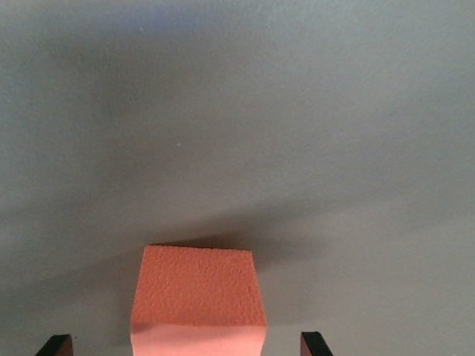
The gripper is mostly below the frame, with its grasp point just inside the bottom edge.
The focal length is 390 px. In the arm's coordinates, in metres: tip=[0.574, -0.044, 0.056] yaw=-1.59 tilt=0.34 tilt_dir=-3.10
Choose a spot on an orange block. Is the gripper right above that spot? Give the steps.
Orange block: at (198, 319)
Going straight down, the gripper lands at: (187, 339)
Error right in the image ≈ 0.005 m
Error up in the image ≈ 0.012 m
Image right, in the arm's axes = (cos(yaw), sin(yaw)) = (cos(-1.59), sin(-1.59)) = (-0.019, -1.000)
Image up, in the arm's axes = (-sin(yaw), cos(yaw)) = (1.000, -0.019)
Move = error right × image right + error up × image up = 0.005 × (-0.019, -1.000) + 0.012 × (1.000, -0.019) = (0.012, -0.005) m
Goal = tip + move = (0.574, -0.044) + (0.012, -0.005) = (0.586, -0.049) m
Distance to move = √(0.012² + (-0.005)²) = 0.013 m
Lined up (within 0.02 m)? 0.013 < 0.02, so yes
